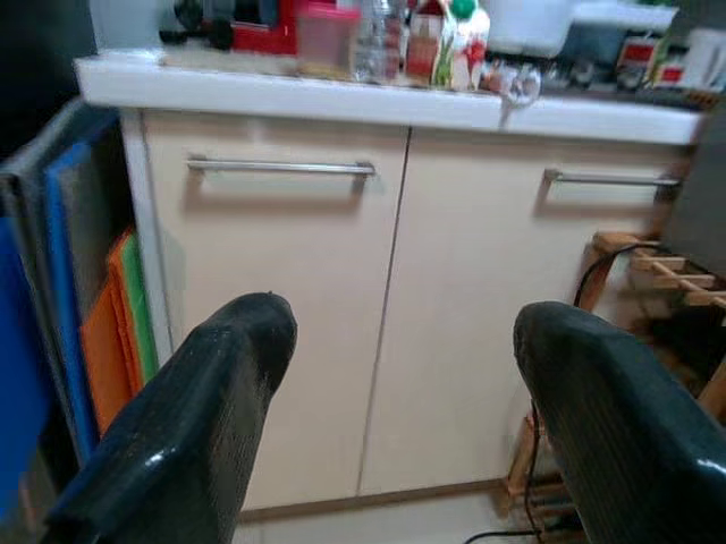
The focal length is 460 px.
Of the countertop seen at column 284, row 95 and the cabinet doors seen at column 289, row 244, the one with the larger depth is the cabinet doors.
Of the surface at column 356, row 323 and the surface at column 2, row 247, the one with the larger depth is the surface at column 356, row 323.
Of the surface at column 39, row 269 and the surface at column 256, row 186, the one with the larger depth is the surface at column 256, row 186.
Of the surface at column 575, row 153 and the surface at column 559, row 366, the one with the larger depth is the surface at column 575, row 153.
The camera is separated from the surface at column 461, row 39 by 20 inches.
The cabinet doors seen at column 289, row 244 lies at a distance from the countertop seen at column 284, row 95 of about 7 inches.
The real-world distance between the surface at column 2, row 247 and the surface at column 559, row 366 is approximately 21 inches.
